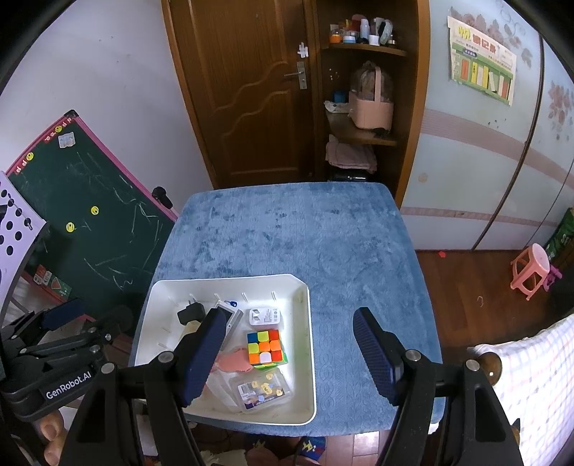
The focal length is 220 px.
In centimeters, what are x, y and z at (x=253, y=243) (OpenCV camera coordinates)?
(-8.9, -2.2, 52.8)

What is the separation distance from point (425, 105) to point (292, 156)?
1.032 meters

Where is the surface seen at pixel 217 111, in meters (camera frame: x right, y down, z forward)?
(-0.479, -0.936, 1.188)

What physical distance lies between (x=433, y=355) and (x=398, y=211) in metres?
0.386

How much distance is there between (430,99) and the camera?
0.543m

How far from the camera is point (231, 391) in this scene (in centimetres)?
30.8

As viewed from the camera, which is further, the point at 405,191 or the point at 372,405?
the point at 405,191

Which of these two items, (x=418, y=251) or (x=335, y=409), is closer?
(x=335, y=409)

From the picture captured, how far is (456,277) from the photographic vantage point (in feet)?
3.591

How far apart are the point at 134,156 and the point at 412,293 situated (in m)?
1.196

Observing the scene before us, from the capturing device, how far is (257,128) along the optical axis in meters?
1.301

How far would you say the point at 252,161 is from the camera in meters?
1.516

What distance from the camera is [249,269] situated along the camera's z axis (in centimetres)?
48.4

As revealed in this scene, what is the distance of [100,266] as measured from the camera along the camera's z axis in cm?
45.9

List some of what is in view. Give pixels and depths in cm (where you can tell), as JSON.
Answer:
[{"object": "brown wooden door", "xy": [251, 93], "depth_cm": 109.4}, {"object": "pink basket", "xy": [371, 112], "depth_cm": 76.1}, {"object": "pink stool", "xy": [530, 269]}, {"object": "poster", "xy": [481, 75]}]

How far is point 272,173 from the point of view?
1.594 m

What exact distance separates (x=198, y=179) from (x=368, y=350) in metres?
1.621

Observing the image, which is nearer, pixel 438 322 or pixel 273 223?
pixel 273 223
